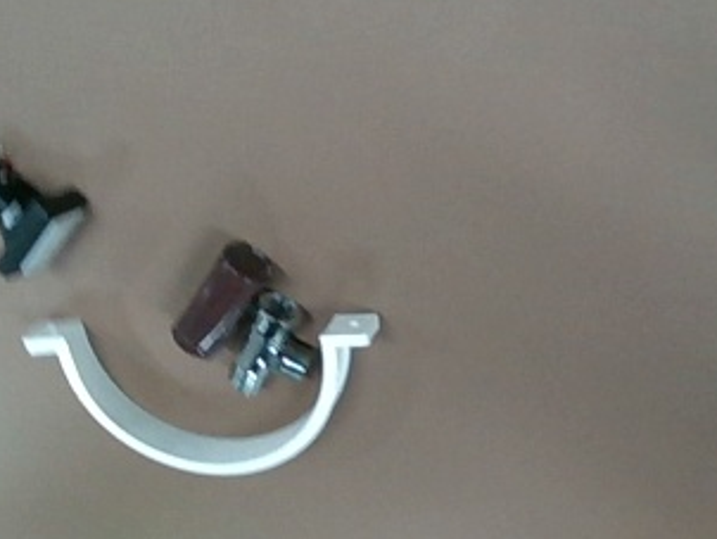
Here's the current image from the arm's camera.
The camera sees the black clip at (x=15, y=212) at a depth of 495mm.
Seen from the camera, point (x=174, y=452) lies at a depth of 542mm.
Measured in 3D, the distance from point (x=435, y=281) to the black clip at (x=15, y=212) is 220mm.
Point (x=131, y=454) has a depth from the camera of 573mm.
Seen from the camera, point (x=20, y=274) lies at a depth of 533mm.
